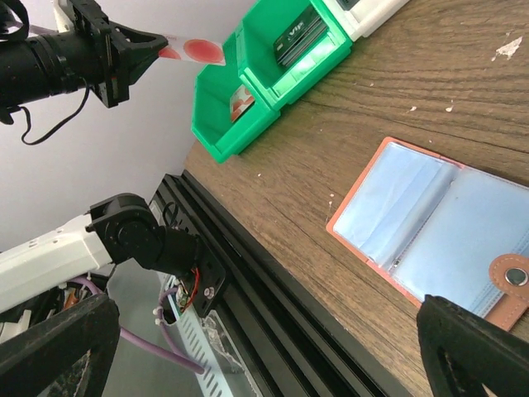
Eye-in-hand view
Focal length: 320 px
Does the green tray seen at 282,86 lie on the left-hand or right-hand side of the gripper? right
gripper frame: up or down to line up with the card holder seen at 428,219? down
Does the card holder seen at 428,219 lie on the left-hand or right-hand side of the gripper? right
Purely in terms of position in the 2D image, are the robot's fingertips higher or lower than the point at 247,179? lower
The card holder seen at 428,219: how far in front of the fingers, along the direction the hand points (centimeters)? 13.7 centimeters
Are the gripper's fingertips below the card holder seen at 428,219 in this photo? yes
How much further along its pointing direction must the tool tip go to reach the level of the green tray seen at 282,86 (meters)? 0.347 meters
